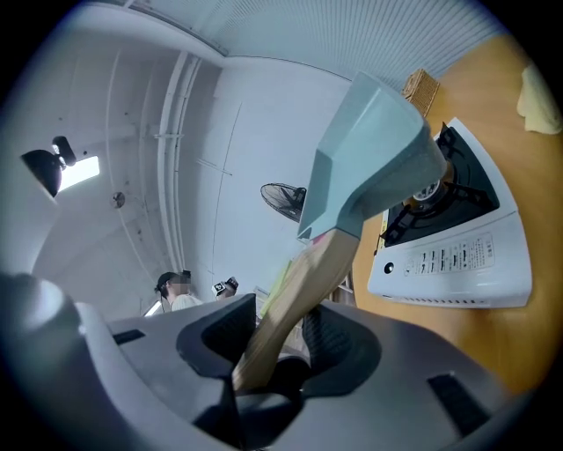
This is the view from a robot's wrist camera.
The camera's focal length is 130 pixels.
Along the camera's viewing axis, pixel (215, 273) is 2820 millimetres out.
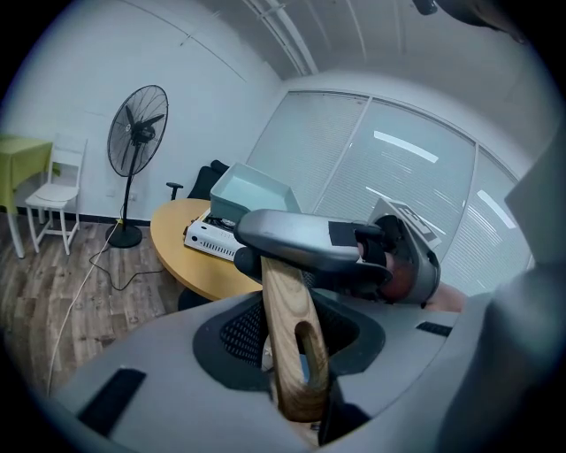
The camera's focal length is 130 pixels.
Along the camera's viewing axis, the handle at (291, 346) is 64 millimetres out.
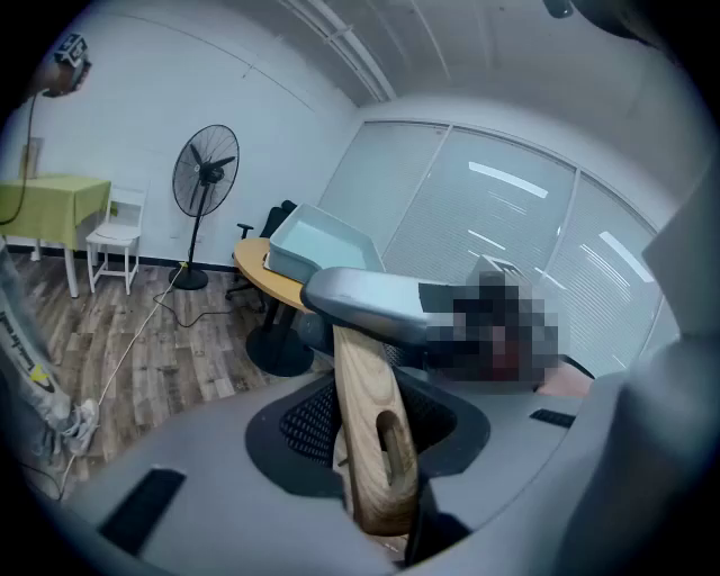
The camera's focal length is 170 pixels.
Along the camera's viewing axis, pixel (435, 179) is 1105 millimetres out.
